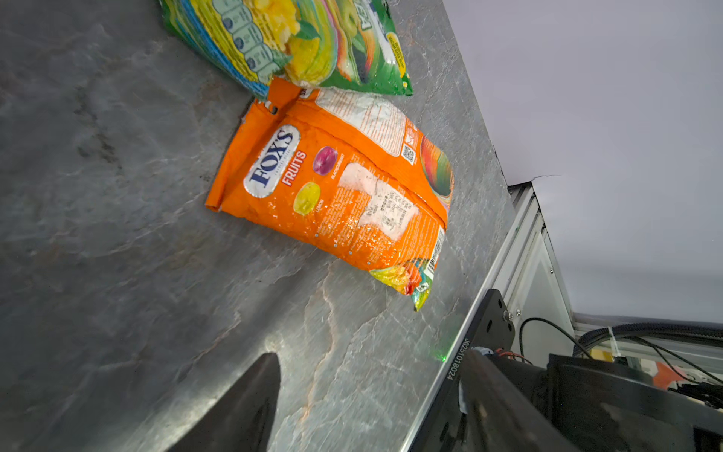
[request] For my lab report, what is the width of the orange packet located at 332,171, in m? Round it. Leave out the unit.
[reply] 0.15
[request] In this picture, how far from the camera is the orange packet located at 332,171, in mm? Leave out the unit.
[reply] 144
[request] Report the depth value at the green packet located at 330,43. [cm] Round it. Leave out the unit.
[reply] 13
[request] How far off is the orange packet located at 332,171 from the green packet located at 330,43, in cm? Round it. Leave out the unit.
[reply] 6
